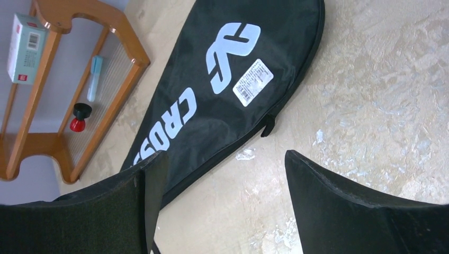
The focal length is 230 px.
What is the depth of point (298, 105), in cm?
29.1
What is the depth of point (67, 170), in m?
0.69
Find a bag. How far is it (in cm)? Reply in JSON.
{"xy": [239, 63], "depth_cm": 31.7}
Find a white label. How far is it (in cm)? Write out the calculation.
Pixel: (258, 76)
Endpoints: (238, 98), (266, 66)
Size in pixels = sqrt((266 - 238)^2 + (98 - 66)^2) = 43 px
True size: about 5.8 cm
Distance = focal length * true size / size in pixels = 230 * 5.8 / 43 = 31.0 cm
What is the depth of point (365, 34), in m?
0.25
